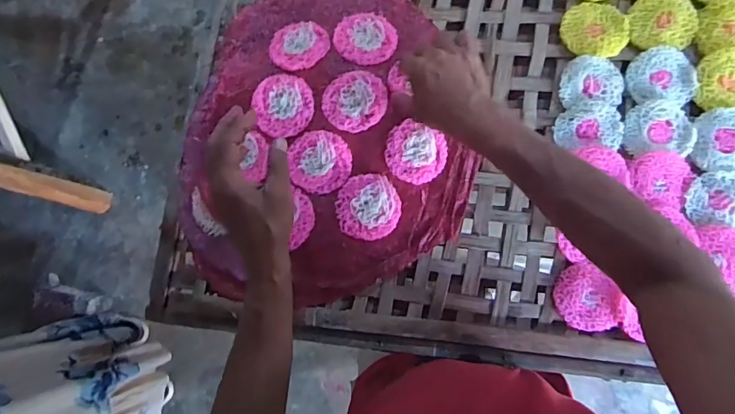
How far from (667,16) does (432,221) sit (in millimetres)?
381

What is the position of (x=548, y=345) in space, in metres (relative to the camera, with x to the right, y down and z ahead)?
(0.207, 0.158, 0.514)

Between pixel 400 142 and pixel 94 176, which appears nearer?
pixel 400 142

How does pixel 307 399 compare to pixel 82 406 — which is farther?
pixel 307 399

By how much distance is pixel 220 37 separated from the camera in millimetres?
635

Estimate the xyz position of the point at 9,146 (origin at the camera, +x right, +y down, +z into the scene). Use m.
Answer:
(-1.038, -0.175, 1.301)

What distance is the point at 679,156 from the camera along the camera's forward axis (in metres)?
0.530

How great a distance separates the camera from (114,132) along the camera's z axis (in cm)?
160.4

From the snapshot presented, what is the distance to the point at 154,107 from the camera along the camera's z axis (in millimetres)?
1577

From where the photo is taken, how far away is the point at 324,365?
1469mm

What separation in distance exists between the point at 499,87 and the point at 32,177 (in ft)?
4.457

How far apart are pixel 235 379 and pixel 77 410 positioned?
0.833 metres

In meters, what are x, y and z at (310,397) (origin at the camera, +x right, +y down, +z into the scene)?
(-0.185, 0.616, 1.455)

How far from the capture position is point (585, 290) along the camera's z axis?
524 millimetres

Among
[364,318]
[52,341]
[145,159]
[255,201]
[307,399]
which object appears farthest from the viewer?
[145,159]

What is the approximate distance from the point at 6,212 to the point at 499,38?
5.722 ft

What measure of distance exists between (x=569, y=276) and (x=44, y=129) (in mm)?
1943

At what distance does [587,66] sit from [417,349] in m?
0.410

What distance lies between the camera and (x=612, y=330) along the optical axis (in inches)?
20.50

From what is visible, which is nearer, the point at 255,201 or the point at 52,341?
the point at 255,201

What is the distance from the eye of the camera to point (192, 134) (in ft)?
1.959

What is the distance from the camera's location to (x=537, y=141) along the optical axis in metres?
0.418

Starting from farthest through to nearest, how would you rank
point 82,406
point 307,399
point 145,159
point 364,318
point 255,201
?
point 145,159, point 307,399, point 82,406, point 364,318, point 255,201
